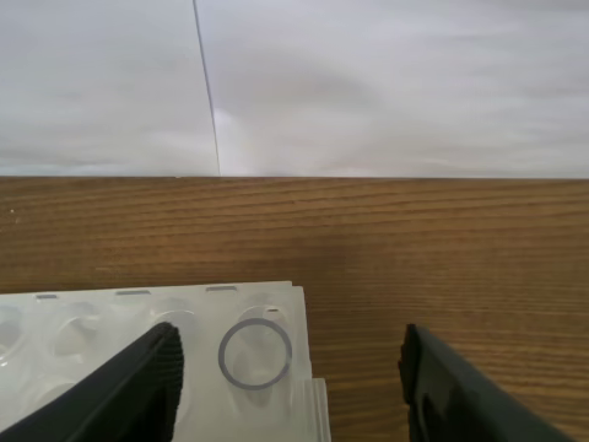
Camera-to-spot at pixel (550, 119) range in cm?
approximately 28.3 cm
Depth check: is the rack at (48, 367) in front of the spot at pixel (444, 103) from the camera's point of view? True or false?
true
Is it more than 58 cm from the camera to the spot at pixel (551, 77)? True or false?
false
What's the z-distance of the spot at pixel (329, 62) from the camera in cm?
approximately 24.7 cm
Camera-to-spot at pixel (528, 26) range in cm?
approximately 23.2 cm
